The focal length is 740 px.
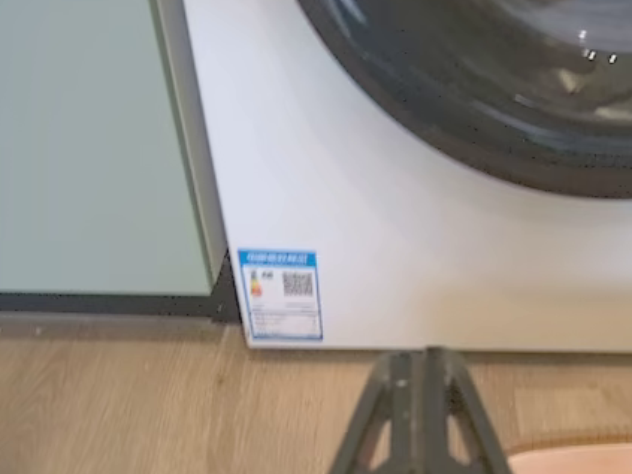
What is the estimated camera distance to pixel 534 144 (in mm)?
507

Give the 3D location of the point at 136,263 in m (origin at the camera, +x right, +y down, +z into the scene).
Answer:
(-0.155, 0.025, 0.684)

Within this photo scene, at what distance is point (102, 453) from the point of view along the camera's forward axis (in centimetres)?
67.4

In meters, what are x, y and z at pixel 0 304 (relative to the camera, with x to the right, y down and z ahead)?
(-0.294, 0.065, 0.746)

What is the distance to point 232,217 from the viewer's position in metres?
0.621

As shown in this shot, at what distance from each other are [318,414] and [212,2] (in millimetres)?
370

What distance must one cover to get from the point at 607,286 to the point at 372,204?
0.223 meters

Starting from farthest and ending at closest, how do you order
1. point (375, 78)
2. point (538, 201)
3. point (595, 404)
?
point (595, 404)
point (538, 201)
point (375, 78)

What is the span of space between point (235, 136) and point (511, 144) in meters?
0.206

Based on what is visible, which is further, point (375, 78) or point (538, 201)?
point (538, 201)

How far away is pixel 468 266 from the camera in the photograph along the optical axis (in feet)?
2.045

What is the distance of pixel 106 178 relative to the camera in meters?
0.624

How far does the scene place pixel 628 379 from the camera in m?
0.677

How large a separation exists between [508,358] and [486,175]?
23.3 cm

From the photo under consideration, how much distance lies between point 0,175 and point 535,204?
429mm

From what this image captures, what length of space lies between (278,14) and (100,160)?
7.88 inches

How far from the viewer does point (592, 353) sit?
70.4 centimetres

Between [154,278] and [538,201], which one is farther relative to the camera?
[154,278]

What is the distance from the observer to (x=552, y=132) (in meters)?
0.502

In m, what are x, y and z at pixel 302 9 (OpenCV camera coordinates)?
(-0.007, -0.143, 0.477)

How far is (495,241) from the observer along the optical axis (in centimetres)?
60.2

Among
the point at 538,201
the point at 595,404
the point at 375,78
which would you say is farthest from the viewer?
the point at 595,404
